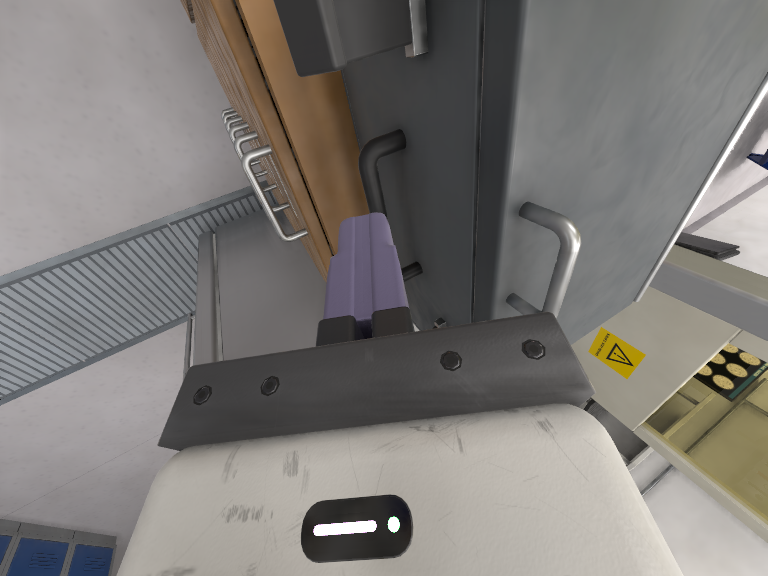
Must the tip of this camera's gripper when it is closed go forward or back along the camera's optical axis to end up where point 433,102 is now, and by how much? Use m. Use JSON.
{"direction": "forward", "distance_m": 0.049}

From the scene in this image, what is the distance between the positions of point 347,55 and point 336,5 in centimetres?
1.7

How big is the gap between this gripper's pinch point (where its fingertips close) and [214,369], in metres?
0.080

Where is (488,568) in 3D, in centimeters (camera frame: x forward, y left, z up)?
(4.1, -1.5, -4.1)

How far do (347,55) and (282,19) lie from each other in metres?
0.031

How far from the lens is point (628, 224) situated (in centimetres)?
25.7

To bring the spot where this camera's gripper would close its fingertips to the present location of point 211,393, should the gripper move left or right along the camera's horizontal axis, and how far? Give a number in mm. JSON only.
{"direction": "left", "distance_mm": 37}

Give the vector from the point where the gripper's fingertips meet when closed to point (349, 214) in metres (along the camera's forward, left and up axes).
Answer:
(0.240, 0.040, 0.079)

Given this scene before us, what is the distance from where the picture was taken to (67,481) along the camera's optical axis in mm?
1437

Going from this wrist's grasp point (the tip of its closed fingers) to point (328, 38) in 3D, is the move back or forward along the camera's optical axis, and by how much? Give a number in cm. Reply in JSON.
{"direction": "back", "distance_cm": 2.6}

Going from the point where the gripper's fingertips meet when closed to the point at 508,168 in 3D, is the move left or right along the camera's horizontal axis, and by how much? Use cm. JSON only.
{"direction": "right", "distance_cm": 7.4}

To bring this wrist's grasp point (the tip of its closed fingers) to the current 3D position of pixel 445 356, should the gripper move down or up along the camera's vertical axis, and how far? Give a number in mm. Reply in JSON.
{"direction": "down", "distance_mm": 34}

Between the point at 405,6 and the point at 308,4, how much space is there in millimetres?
75

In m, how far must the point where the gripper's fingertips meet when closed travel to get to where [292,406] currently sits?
0.083

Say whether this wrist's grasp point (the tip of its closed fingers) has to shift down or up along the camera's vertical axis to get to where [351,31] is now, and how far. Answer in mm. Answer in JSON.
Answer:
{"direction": "up", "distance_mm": 101}

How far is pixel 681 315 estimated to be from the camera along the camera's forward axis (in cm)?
105.3

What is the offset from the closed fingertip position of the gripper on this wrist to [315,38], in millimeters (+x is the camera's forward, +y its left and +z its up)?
(-23, 21, 78)

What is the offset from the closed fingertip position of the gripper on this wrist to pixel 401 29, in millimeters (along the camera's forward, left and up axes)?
(19, -15, 120)

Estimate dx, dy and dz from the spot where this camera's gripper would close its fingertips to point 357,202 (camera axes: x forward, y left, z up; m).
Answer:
(0.236, 0.029, 0.094)

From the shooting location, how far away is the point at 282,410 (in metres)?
0.062
